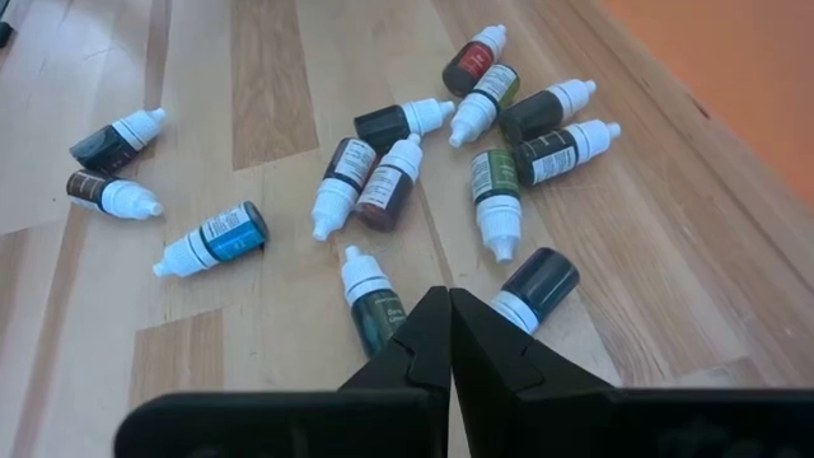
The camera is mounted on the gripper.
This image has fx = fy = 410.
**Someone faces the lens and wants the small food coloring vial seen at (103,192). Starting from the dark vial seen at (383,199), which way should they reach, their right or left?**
right

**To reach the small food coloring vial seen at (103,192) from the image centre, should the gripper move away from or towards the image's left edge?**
towards

